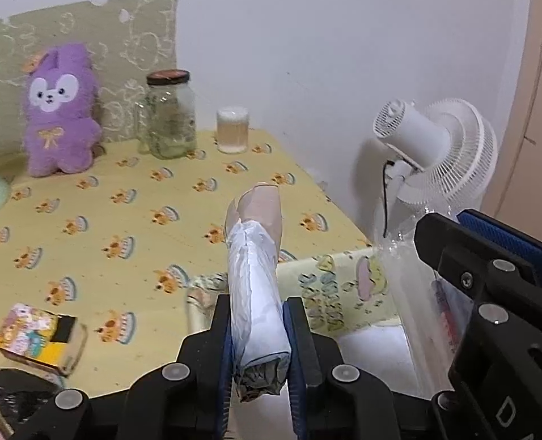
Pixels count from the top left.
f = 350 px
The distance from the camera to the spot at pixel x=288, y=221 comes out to 17.2 inches.
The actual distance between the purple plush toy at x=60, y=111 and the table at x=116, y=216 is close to 8.5 inches.
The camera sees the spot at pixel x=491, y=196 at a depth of 42.8 inches.
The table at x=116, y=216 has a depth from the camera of 16.5 inches.
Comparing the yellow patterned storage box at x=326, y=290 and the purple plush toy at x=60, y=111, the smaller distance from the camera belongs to the yellow patterned storage box.
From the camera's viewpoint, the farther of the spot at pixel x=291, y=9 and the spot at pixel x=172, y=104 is the spot at pixel x=291, y=9.
